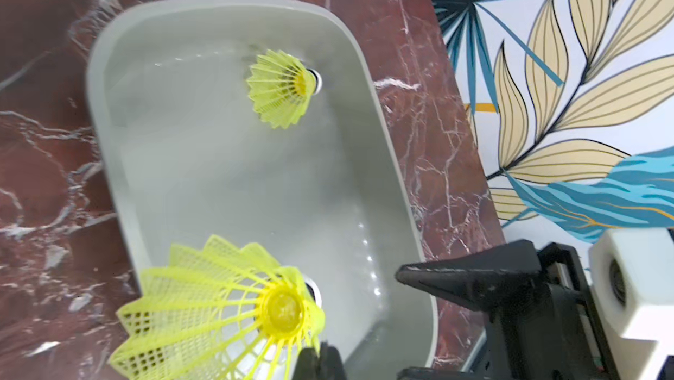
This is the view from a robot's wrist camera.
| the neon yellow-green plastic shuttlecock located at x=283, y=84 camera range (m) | 0.34 |
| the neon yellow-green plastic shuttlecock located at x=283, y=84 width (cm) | 6 |
